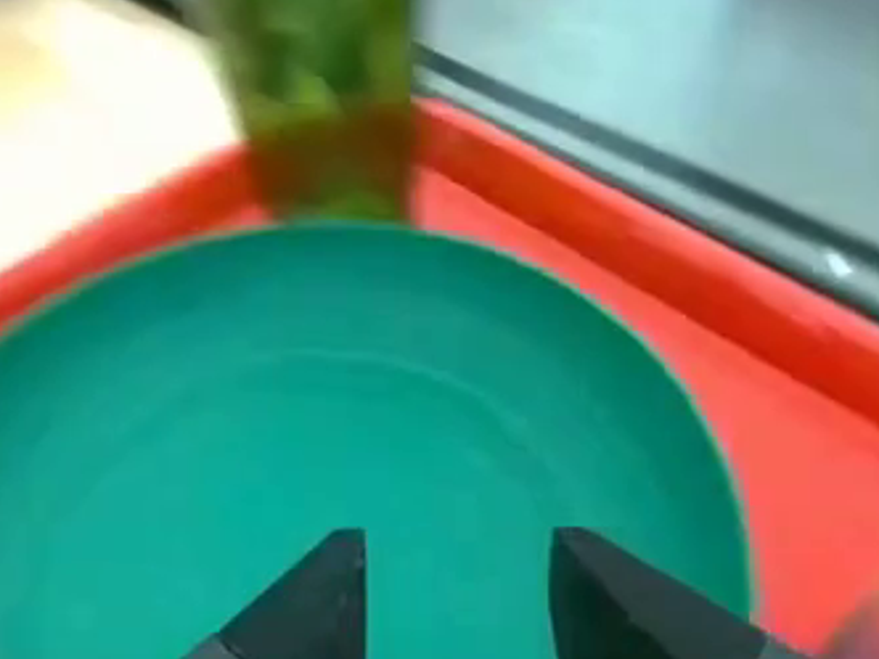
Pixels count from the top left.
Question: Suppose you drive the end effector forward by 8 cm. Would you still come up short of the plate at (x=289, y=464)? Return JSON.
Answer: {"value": true}

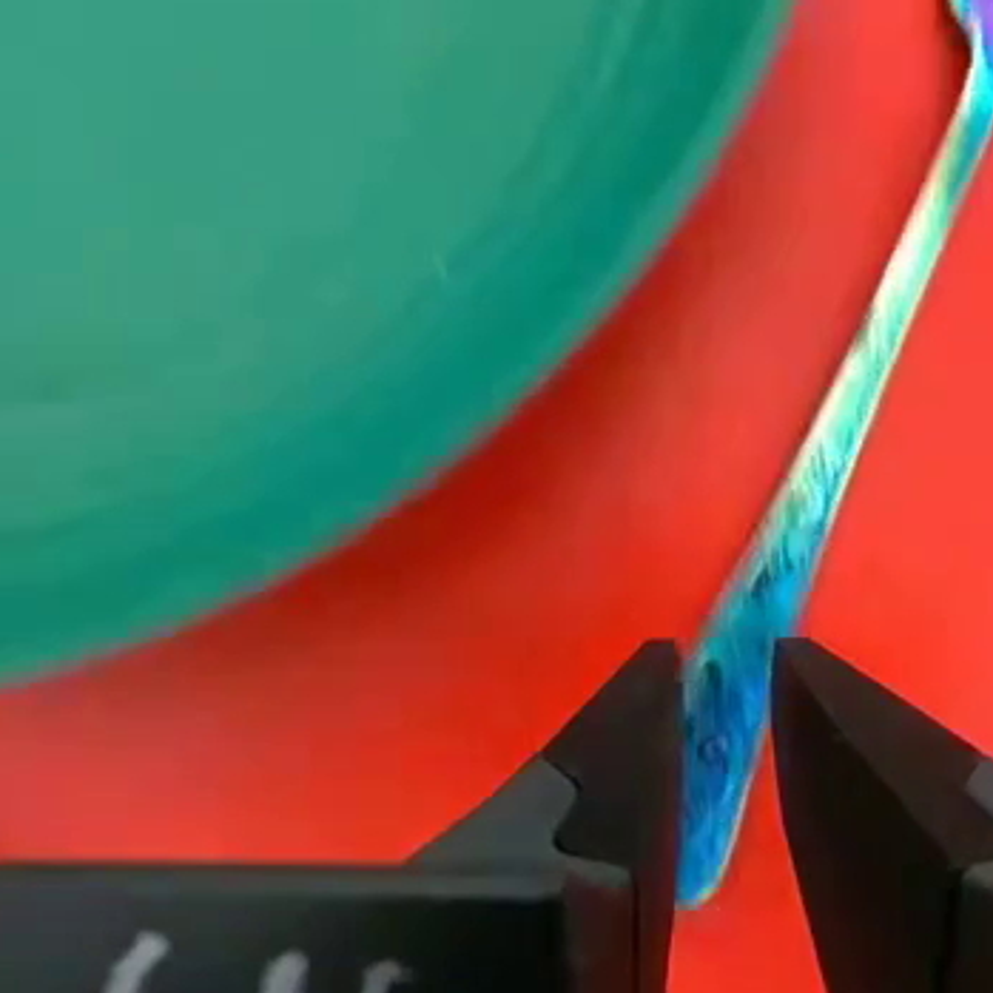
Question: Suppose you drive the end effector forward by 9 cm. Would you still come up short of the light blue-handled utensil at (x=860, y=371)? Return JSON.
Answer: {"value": false}

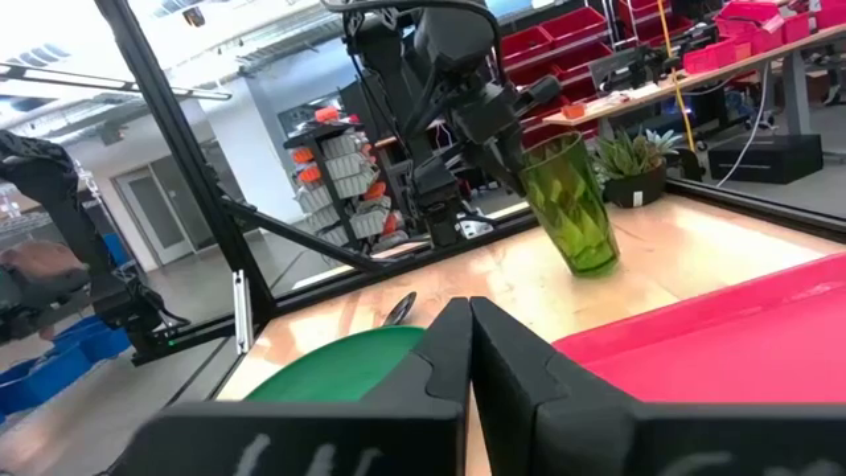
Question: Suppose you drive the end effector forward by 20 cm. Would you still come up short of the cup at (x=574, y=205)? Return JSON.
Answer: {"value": true}

